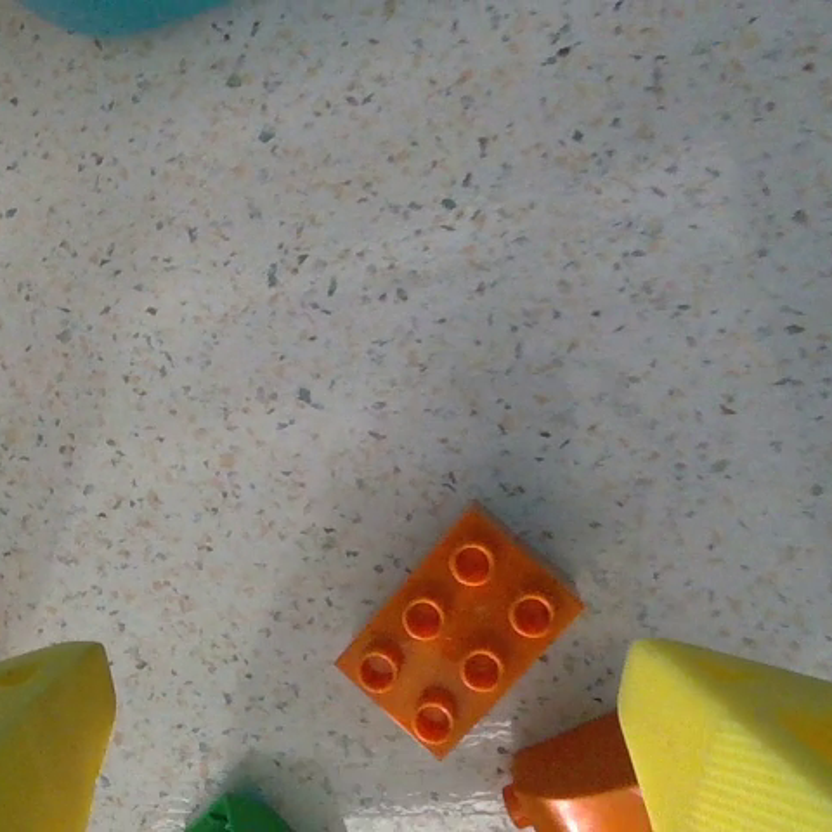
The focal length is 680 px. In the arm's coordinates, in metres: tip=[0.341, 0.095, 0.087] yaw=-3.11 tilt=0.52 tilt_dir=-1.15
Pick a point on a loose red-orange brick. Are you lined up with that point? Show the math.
Loose red-orange brick: at (460, 645)
Going straight down, the gripper lands at: (418, 584)
Offset right in the picture ≈ 0.009 m
Offset up in the picture ≈ -0.013 m
Picture right, in the arm's axes = (cos(yaw), sin(yaw)) = (cos(-3.11), sin(-3.11)) = (-1.000, -0.032)
Picture up, in the arm's axes = (-sin(yaw), cos(yaw)) = (0.032, -1.000)
Move = offset right * picture right + offset up * picture up = 0.009 * (-1.000, -0.032) + (-0.013) * (0.032, -1.000) = (-0.009, 0.013) m
New position = tip + move = (0.341, 0.095) + (-0.009, 0.013) = (0.332, 0.108) m
Distance to move = sqrt((-0.009)^2 + 0.013^2) = 0.016 m
Lined up (within 0.02 m)? 0.016 < 0.02, so yes
